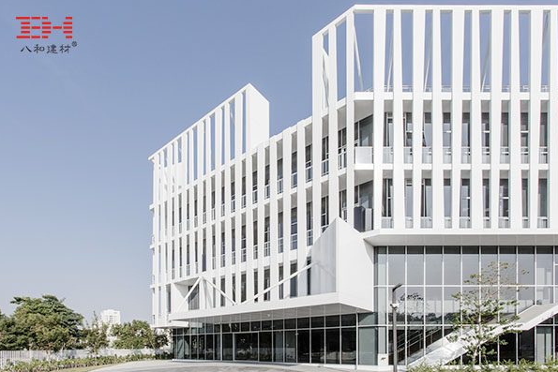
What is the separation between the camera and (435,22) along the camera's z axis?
29.4m

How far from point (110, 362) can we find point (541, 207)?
38.5 meters

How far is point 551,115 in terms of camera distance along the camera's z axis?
2806cm

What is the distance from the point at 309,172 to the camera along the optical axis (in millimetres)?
34095

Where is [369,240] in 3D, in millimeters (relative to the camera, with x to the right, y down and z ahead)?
(4988, 3015, 28617)

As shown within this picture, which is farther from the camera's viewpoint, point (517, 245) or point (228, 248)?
point (228, 248)

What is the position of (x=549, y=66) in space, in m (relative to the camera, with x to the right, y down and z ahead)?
(14.95, -6.59, 28.59)

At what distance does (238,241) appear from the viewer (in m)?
38.4

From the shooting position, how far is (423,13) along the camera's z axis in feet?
97.5

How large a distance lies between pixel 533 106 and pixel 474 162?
14.5 ft

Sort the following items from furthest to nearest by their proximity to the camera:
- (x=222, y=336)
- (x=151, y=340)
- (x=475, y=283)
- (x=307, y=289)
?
(x=151, y=340), (x=222, y=336), (x=307, y=289), (x=475, y=283)

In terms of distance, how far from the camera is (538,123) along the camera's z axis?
2821cm

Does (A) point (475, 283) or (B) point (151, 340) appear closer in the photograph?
(A) point (475, 283)

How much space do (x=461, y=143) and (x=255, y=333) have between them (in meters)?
18.9

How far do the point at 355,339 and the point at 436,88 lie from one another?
14.9 m

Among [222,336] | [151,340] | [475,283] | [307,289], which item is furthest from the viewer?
[151,340]

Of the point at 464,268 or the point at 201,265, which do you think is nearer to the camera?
the point at 464,268

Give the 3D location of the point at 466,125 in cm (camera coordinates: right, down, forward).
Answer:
(1080, -351, 2974)

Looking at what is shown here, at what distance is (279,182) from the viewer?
119ft

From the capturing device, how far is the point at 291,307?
28.6m

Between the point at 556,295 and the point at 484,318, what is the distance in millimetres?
4308

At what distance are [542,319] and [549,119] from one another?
35.1 ft

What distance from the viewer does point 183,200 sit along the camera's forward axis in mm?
46431
